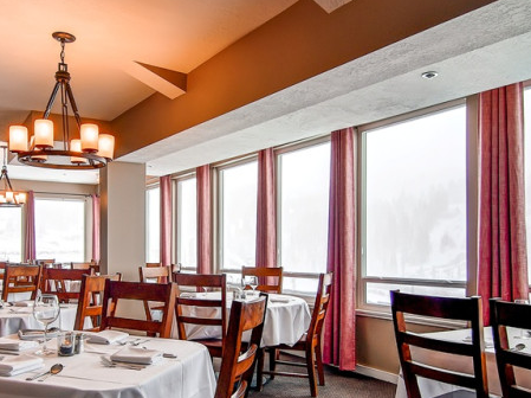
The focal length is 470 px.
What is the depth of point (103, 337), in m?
2.094
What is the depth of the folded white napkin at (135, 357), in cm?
171.7
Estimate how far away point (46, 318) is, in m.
1.951
